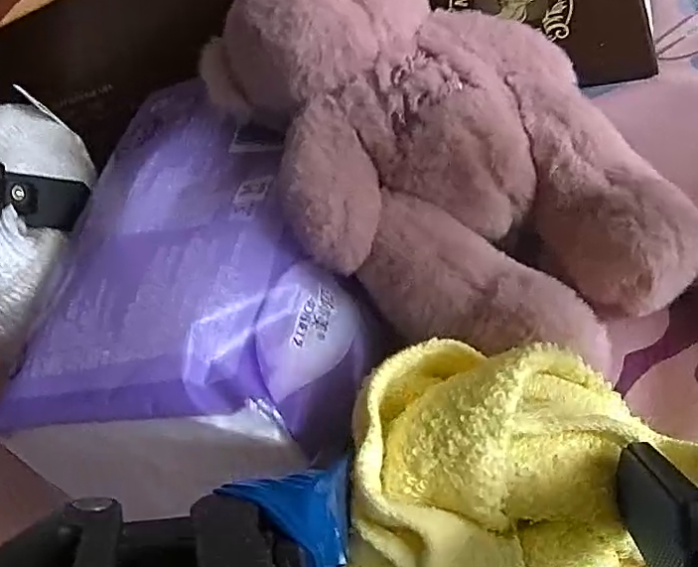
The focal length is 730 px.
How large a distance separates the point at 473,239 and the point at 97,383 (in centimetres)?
9.9

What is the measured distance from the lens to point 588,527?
11.8 cm

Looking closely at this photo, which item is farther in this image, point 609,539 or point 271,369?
point 271,369

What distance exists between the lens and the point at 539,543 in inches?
4.70

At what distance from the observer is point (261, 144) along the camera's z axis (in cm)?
22.3

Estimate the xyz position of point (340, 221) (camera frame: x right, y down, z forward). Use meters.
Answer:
(-0.002, -0.015, 0.177)

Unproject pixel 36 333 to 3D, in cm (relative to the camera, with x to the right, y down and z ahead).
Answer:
(-9.1, 1.4, 20.0)

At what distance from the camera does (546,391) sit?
12.5 centimetres

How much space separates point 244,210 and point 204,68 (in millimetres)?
51

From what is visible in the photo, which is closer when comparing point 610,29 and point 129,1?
point 610,29

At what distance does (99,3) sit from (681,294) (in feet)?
0.758

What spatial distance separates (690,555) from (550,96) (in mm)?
138

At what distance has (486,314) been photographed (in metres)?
0.173

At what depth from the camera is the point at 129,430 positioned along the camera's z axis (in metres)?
0.170

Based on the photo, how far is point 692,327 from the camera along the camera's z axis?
0.590ft

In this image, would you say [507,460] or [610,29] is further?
[610,29]

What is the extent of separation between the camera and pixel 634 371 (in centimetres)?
18.1

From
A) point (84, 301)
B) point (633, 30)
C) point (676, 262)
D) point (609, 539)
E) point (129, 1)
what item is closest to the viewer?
point (609, 539)

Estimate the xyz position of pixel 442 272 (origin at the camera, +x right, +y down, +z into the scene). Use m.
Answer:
(0.022, -0.003, 0.178)

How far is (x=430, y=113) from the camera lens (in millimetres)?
183

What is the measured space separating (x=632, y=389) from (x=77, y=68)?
10.00 inches

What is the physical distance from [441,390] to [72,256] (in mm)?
136

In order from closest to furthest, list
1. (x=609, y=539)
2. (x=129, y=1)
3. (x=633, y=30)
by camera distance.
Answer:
(x=609, y=539) < (x=633, y=30) < (x=129, y=1)
